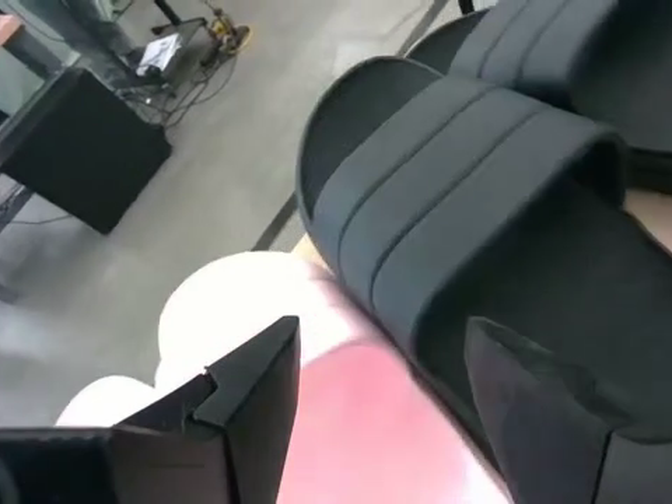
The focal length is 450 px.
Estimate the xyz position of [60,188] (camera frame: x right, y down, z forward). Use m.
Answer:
(-1.288, -0.298, 2.130)

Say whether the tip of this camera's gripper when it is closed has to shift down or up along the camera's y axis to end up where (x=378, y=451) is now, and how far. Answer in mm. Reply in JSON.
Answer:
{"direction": "down", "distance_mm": 48}

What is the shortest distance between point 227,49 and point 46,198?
55.44 inches

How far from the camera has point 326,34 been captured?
2345mm

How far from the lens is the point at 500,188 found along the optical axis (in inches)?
5.52

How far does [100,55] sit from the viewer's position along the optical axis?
2.944 m

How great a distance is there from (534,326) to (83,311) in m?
2.351

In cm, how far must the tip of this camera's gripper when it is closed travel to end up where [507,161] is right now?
7.5

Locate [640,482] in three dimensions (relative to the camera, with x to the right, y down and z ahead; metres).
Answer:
(0.035, 0.026, 0.051)

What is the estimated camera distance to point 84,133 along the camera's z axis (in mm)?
2148

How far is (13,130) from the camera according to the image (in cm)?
200.7

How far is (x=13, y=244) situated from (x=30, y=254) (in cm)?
28.6

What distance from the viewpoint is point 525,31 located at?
0.201 metres

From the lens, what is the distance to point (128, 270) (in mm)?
2120

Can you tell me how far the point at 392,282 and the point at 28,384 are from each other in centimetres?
244.2

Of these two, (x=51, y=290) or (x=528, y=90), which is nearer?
(x=528, y=90)

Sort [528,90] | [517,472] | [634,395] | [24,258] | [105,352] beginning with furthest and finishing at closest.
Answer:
[24,258], [105,352], [528,90], [634,395], [517,472]

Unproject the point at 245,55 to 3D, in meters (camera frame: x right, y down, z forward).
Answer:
(-0.529, -1.152, 2.665)

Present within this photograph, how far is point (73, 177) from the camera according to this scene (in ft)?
7.079

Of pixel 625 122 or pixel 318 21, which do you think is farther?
pixel 318 21

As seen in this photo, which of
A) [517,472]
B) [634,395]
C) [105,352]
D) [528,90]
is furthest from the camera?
[105,352]

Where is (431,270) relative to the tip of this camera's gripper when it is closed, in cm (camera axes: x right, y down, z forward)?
(1.8, -1.4, 2.9)

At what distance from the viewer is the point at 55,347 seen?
82.57 inches

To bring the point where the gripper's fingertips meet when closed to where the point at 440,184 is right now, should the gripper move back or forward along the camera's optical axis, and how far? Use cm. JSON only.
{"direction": "forward", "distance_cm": 4.3}

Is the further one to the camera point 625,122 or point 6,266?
point 6,266

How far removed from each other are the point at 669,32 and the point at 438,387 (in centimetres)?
20.2

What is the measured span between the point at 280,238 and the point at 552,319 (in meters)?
1.610
